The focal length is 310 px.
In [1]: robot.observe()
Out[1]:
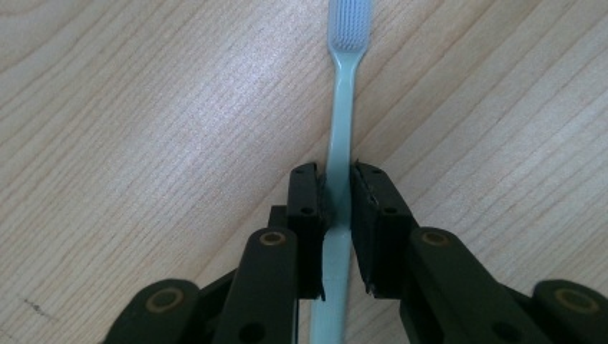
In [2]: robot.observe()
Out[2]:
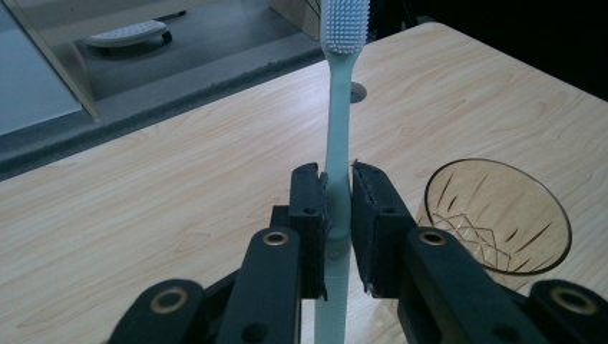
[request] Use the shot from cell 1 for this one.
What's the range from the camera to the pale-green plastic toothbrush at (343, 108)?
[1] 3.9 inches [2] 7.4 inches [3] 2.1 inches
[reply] 1
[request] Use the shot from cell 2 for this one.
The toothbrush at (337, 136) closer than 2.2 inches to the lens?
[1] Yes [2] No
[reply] 2
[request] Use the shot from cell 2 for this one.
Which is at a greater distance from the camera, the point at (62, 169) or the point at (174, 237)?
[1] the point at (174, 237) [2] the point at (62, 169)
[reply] 2
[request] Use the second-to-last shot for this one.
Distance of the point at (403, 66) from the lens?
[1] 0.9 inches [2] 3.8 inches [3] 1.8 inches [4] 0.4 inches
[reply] 2
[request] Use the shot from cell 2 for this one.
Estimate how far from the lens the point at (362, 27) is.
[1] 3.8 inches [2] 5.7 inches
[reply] 1
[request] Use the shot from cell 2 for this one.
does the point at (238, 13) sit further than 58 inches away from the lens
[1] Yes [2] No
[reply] 1
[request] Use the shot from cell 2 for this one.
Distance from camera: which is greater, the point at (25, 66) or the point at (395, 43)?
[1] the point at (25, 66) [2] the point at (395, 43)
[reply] 1
